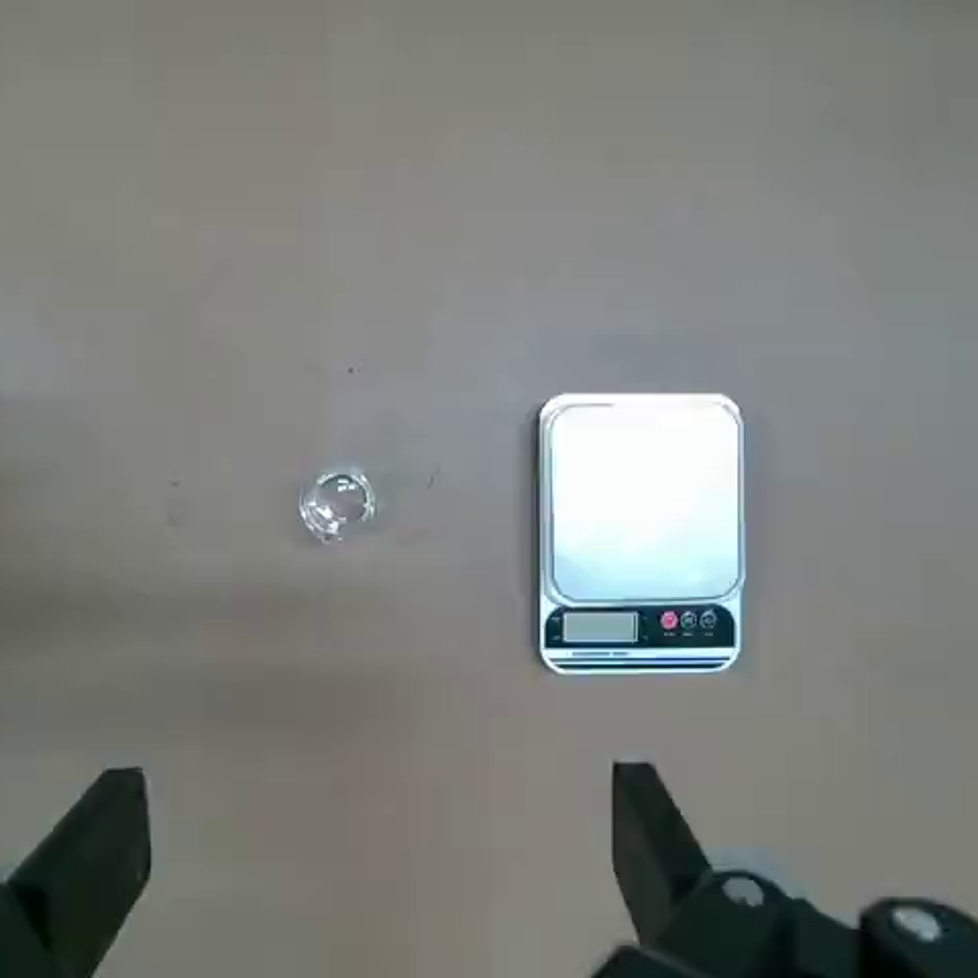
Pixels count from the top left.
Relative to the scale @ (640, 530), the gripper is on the left.
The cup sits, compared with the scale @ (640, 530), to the left in the photo.
